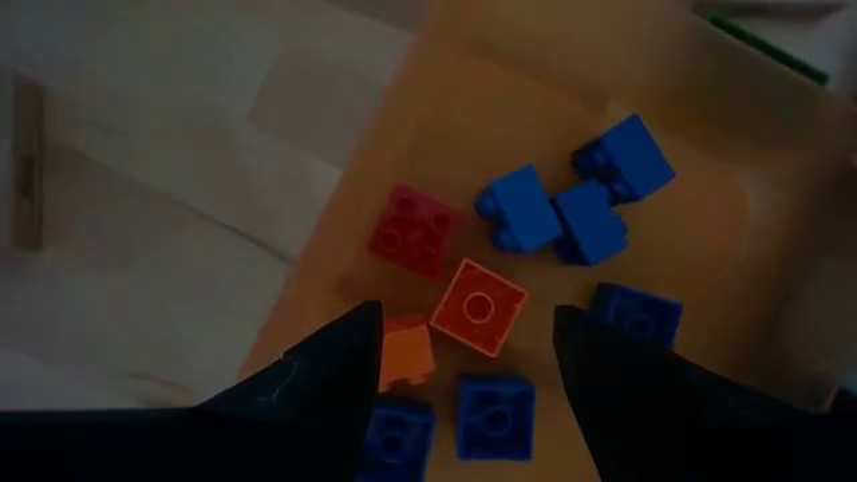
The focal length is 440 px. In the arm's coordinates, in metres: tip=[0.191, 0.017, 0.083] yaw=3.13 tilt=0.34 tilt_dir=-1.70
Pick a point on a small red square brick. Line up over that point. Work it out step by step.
Small red square brick: pixel (478, 307)
Spot straight below the gripper: (449, 281)
Error right in the picture ≈ 0.012 m
Error up in the picture ≈ -0.011 m
Picture right, in the arm's axes = (cos(yaw), sin(yaw)) = (cos(3.13), sin(3.13)) = (-1.000, 0.012)
Picture up, in the arm's axes = (-sin(yaw), cos(yaw)) = (-0.012, -1.000)
Move = error right × picture right + error up × picture up = 0.012 × (-1.000, 0.012) + (-0.011) × (-0.012, -1.000) = (-0.012, 0.011) m
Goal = tip + move = (0.191, 0.017) + (-0.012, 0.011) = (0.179, 0.028) m
Distance to move = √((-0.012)² + 0.011²) = 0.016 m
Lined up already (within 0.02 m)? 0.016 < 0.02, so yes
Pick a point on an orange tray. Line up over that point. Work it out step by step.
Orange tray: pixel (750, 201)
Spot straight below the gripper: (449, 281)
Error right in the picture ≈ 0.153 m
Error up in the picture ≈ 0.037 m
Picture right, in the arm's axes = (cos(yaw), sin(yaw)) = (cos(3.13), sin(3.13)) = (-1.000, 0.012)
Picture up, in the arm's axes = (-sin(yaw), cos(yaw)) = (-0.012, -1.000)
Move = error right × picture right + error up × picture up = 0.153 × (-1.000, 0.012) + 0.037 × (-0.012, -1.000) = (-0.153, -0.035) m
Goal = tip + move = (0.191, 0.017) + (-0.153, -0.035) = (0.038, -0.018) m
Distance to move = √((-0.153)² + (-0.035)²) = 0.157 m
Lined up already (within 0.02 m)? 0.157 ≥ 0.02, so no
